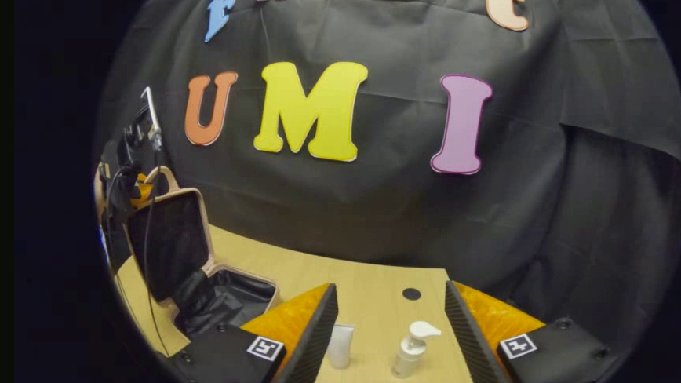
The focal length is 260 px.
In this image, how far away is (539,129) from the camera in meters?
0.633

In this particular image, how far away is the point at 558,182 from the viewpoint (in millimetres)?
657

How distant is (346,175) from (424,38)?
536mm

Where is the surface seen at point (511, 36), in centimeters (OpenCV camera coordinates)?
(51.6, -58.4, 55.0)

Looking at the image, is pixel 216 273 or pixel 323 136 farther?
pixel 323 136

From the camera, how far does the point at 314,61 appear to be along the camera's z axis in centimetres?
69.8

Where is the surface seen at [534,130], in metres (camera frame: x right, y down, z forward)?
(0.614, -0.232, 0.637)

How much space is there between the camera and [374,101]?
691 millimetres

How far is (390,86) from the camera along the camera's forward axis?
0.672 meters

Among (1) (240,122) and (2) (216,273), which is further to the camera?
(1) (240,122)

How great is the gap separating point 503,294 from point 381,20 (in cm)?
120.0

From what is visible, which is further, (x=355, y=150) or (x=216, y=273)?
(x=355, y=150)

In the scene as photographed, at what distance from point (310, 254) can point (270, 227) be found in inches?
6.79

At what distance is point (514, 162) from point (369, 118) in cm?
47.8

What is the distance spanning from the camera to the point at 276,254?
2.678 feet

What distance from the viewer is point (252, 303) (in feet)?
1.746

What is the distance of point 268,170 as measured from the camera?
31.28 inches

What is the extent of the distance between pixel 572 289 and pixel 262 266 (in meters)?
1.038

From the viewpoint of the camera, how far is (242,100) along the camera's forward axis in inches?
30.87

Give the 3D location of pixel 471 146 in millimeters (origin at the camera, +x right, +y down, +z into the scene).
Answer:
(373, -152, 661)

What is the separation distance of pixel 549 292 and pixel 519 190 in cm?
46.6
